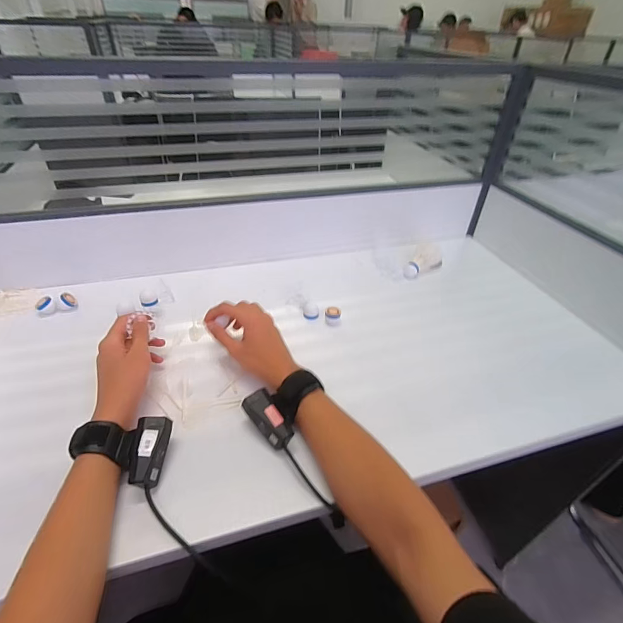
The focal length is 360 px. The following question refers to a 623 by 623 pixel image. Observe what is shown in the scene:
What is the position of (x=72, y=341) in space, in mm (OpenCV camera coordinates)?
(-402, 51, 606)

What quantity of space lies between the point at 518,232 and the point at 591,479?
530 millimetres

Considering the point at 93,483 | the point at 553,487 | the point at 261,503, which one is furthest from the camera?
the point at 553,487

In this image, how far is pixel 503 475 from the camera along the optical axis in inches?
37.18

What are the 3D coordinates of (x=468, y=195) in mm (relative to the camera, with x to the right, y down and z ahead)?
(364, -269, 833)

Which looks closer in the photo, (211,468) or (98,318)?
(211,468)

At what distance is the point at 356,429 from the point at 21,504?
1.574 feet

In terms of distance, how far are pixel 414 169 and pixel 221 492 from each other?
905mm

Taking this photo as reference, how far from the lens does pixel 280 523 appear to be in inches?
14.82

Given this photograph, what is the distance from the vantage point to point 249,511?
384 millimetres

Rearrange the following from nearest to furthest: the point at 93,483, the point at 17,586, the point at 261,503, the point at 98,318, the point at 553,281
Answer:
the point at 17,586 < the point at 93,483 < the point at 261,503 < the point at 98,318 < the point at 553,281

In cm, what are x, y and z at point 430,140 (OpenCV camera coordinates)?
(29.6, -42.5, 89.4)

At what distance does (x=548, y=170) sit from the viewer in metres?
0.753

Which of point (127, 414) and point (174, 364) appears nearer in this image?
point (127, 414)

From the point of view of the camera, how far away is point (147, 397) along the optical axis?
478 millimetres

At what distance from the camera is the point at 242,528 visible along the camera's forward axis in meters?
0.369

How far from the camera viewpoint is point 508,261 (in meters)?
0.811

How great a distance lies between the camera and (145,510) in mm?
372

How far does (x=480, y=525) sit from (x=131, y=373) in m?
1.070

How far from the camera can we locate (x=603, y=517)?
41.28 inches

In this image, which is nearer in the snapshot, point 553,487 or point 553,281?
point 553,281

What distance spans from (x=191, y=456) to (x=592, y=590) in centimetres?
121.9

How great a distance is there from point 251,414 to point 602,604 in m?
1.193
